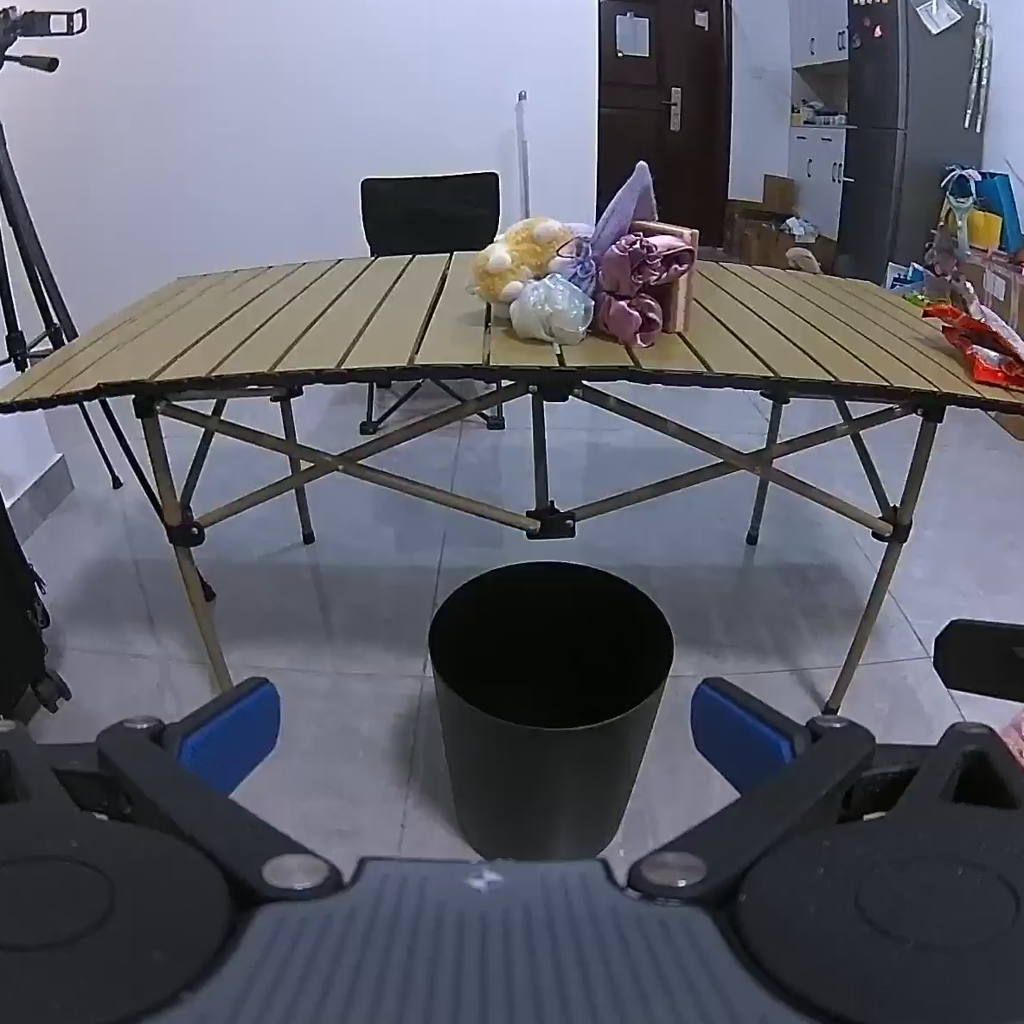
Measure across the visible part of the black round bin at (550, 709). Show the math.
Actual size: about 18.2 cm
Edges: (438, 711), (657, 711)
Size in the image = 657 - 438 = 219 px
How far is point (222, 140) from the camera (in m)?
1.792
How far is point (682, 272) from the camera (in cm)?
51.6
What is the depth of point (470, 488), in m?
1.320
